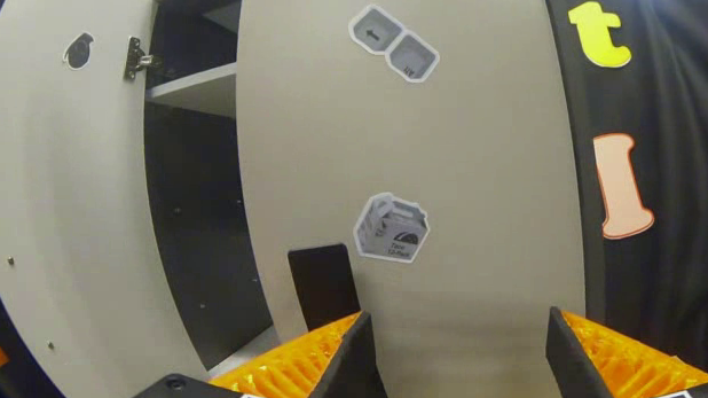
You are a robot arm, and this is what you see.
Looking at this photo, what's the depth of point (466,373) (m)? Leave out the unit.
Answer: 0.268
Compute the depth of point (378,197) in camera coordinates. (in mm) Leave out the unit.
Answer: 259
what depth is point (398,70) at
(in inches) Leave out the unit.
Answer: 10.0
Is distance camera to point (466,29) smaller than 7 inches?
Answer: No
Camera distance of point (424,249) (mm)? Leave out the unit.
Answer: 261
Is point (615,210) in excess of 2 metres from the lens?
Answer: No
